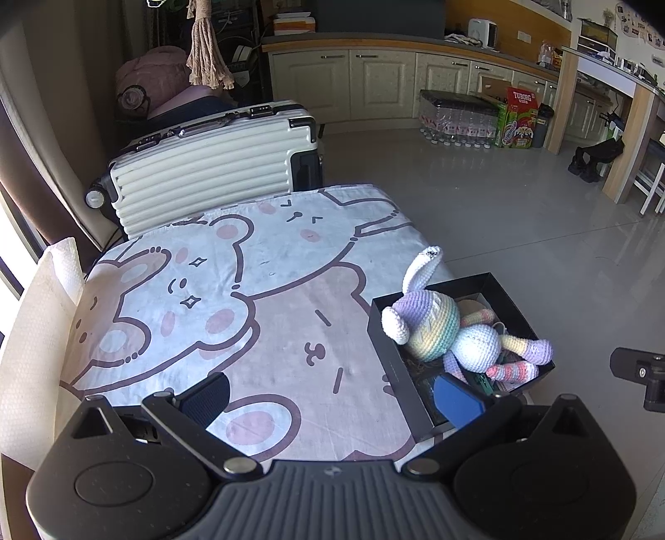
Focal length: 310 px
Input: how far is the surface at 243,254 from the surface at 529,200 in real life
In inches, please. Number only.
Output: 43.6
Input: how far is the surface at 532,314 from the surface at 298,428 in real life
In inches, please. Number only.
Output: 25.3
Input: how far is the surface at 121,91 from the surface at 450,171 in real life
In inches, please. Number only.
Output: 46.8
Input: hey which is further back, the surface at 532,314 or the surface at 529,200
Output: surface at 529,200
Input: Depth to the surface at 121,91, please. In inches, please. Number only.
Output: 20.2
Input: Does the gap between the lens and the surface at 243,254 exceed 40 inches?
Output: no
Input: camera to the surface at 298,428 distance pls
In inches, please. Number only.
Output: 13.5
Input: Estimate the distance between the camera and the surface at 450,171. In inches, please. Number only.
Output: 44.3
